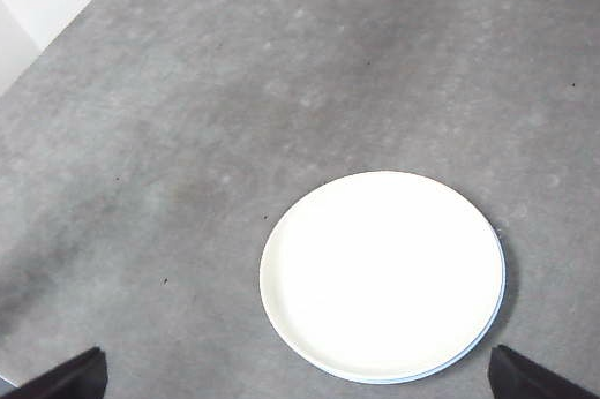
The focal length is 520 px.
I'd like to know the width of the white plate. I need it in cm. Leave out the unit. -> 21.1
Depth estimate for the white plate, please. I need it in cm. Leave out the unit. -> 46.4
